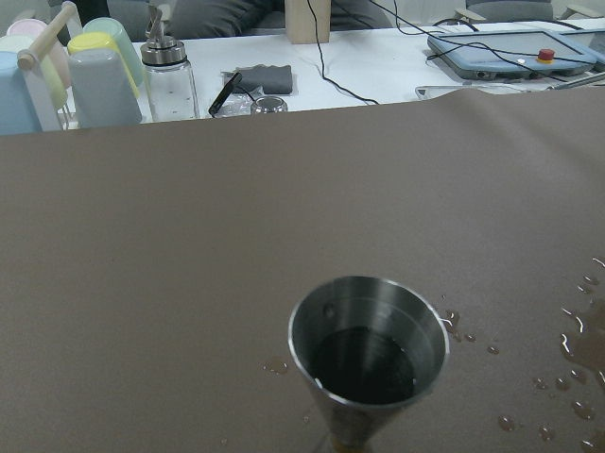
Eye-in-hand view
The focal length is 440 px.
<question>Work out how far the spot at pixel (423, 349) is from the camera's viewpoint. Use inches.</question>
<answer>~5.4 inches.</answer>
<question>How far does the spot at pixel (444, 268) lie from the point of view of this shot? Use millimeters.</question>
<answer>~315 millimeters.</answer>
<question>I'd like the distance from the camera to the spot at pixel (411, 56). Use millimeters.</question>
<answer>~992 millimeters.</answer>
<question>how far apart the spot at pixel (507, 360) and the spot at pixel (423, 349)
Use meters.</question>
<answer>~0.149 meters.</answer>
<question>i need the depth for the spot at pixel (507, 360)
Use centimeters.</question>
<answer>~25.5 centimeters.</answer>
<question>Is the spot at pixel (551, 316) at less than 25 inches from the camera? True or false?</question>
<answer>True.</answer>
